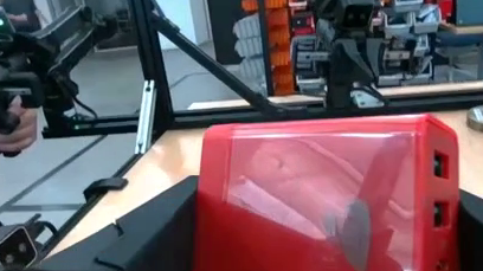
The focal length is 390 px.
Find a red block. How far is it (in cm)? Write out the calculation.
Position in the image: (328, 249)
Opposite edges: (197, 226), (455, 226)
Apparent size = 455 - 197 = 258 px
True size ~ 5.6 cm
Depth = focal length * true size / apparent size = 390 * 5.6 / 258 = 8.5 cm
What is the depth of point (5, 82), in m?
0.606
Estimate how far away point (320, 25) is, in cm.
59.5
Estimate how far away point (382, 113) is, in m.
0.729
